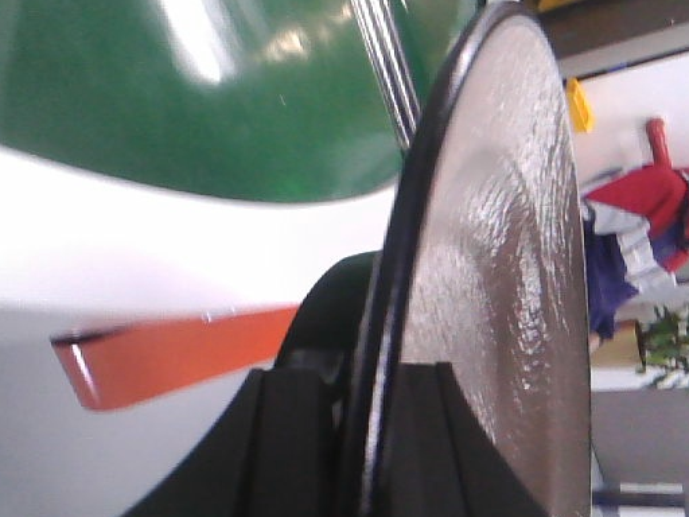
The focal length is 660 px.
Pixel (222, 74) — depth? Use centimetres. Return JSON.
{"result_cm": 43.7}
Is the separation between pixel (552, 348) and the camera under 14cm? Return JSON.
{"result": false}
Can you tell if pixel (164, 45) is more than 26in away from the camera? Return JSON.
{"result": false}
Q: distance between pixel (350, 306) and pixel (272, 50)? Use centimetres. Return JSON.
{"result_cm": 42.1}
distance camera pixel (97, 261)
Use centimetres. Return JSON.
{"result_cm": 27.1}
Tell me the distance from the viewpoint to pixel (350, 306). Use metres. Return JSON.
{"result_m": 0.130}
